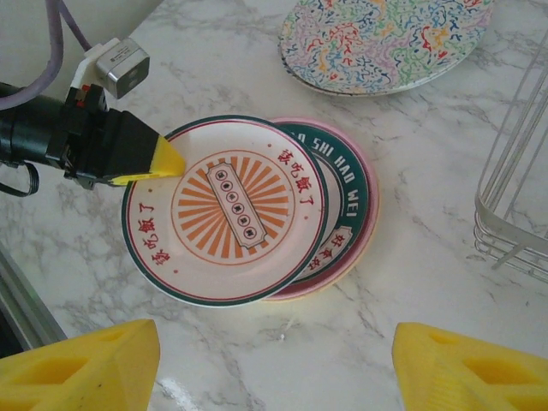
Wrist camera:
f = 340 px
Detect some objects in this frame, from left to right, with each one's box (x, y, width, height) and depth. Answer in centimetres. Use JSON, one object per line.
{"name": "colorful speckled plate", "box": [122, 116, 207, 191], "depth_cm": 30.2}
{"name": "colorful speckled plate", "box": [268, 118, 111, 183], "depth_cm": 33.2}
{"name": "colorful speckled plate", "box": [280, 0, 213, 95], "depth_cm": 42.5}
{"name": "metal wire rack", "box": [474, 31, 74, 252], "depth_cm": 18.8}

